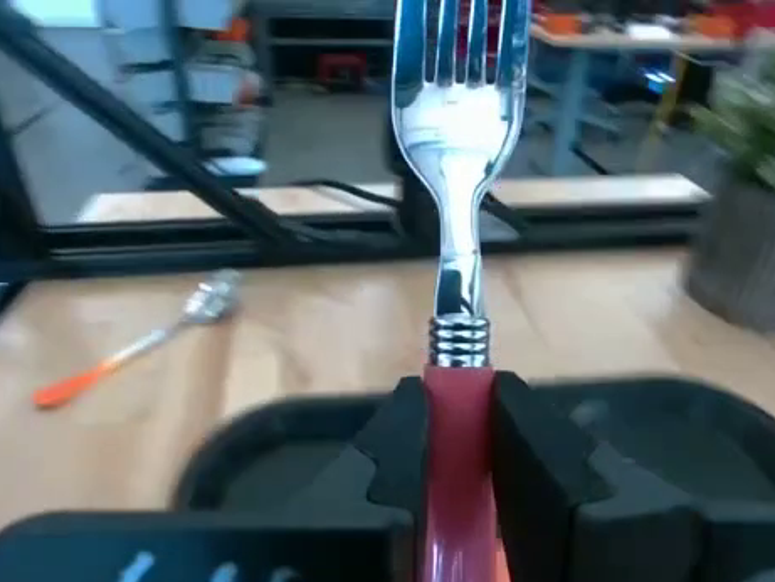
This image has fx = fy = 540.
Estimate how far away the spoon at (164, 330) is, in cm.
41.2
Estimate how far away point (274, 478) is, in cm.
30.8
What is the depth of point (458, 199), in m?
0.10
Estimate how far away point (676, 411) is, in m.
0.35
